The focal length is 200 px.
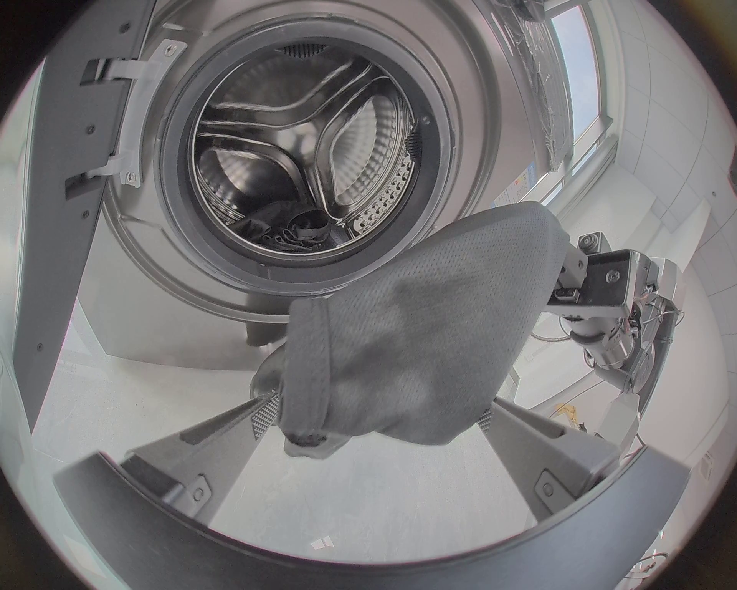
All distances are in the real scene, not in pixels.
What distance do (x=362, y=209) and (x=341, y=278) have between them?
31.0 cm

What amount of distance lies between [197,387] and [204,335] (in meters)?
0.165

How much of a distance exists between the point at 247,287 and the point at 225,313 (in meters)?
0.069

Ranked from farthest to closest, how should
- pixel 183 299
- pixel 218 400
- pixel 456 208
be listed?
pixel 218 400 → pixel 456 208 → pixel 183 299

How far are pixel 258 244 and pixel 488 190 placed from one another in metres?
0.372

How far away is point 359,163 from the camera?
45.2 centimetres

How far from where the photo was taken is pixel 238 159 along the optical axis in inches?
13.17

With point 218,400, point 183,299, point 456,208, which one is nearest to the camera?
point 183,299

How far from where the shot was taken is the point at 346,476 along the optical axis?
1.298 ft

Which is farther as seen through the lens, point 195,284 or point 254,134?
point 254,134

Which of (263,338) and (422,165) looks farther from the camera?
(263,338)

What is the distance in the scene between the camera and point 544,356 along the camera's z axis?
1696 millimetres

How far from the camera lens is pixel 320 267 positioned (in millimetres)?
333

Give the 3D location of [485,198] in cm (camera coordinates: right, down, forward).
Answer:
(18.5, -15.2, 26.7)

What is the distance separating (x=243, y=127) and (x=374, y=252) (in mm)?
368

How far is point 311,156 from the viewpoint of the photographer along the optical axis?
1.231 feet

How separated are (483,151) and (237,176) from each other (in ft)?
1.588

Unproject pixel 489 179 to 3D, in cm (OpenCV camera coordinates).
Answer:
(17.8, -16.9, 23.8)

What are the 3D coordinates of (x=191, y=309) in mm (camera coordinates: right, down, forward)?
(-255, 22, 230)

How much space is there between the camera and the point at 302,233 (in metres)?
0.334

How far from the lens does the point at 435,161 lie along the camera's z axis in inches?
8.15

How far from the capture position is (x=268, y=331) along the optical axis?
0.345 meters

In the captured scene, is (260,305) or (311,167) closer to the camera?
(260,305)
